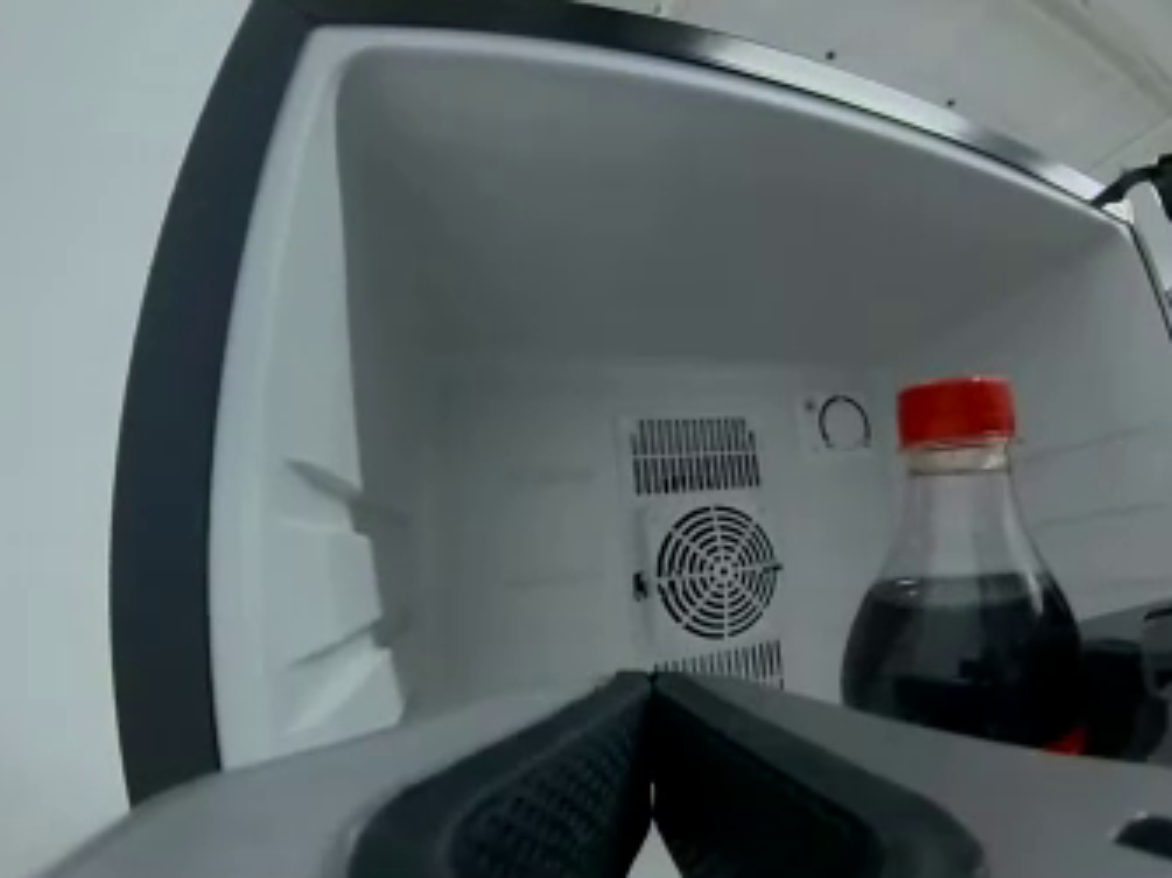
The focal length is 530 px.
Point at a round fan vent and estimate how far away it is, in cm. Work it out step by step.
Pixel: (718, 564)
Endpoints: (696, 630), (737, 507)
Apparent size = sqrt((737 - 696)**2 + (630 - 507)**2) = 130 px
Real size ~ 8.0 cm
Distance from the camera = focal length * real size / apparent size = 530 * 8.0 / 130 = 32.6 cm
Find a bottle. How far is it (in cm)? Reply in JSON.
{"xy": [967, 634], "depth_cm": 12.2}
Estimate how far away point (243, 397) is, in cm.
8.3
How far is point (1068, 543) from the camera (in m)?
0.26
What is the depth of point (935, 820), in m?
0.05
